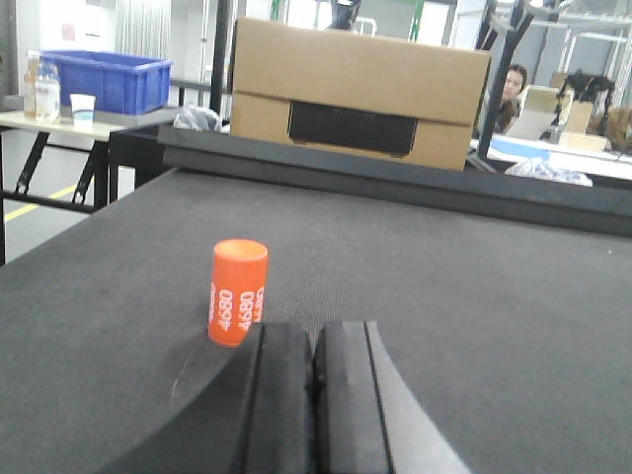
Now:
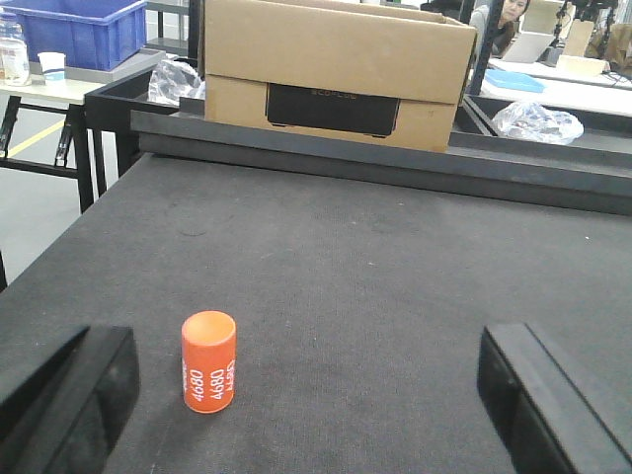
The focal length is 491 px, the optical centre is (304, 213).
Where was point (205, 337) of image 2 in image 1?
[238, 254]
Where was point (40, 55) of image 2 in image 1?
[72, 96]
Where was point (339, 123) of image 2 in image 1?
[358, 142]
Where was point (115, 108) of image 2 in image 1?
[138, 145]
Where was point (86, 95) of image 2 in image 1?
[111, 132]
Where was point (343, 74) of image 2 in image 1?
[362, 94]
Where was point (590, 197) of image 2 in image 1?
[608, 219]
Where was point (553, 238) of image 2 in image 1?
[576, 250]
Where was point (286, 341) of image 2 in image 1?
[312, 300]
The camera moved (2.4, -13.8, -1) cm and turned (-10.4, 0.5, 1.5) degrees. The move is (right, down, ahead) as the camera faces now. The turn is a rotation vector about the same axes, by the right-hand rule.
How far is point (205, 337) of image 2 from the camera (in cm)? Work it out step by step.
Match in image 1: (238, 254)
Lens distortion: small
Without the rotation = (238, 254) rotated by (10.4, -0.5, -1.5) degrees = (233, 166)
Parallax in y = 166 - 337 = -171 px
Pixels from centre = 166 - 213 = -47 px
Depth = (focal length × move down - pixels from centre × move ahead) / parallax = (491 × (-13.8) - (-47) × (-1)) / (-171) = (-6775.8 - 47) / (-171) = -6822.8 / (-171) = 39.9 cm
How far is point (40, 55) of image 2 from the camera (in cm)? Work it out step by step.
Match in image 1: (72, 96)
Lens distortion: small
Without the rotation = (72, 96) rotated by (10.4, -0.5, -1.5) degrees = (48, 2)
Parallax in y = 2 - 55 = -53 px
Pixels from centre = 2 - 213 = -211 px
Depth = (focal length × move down - pixels from centre × move ahead) / parallax = (491 × (-13.8) - (-211) × (-1)) / (-53) = (-6775.8 - 211) / (-53) = -6986.8 / (-53) = 131.8 cm
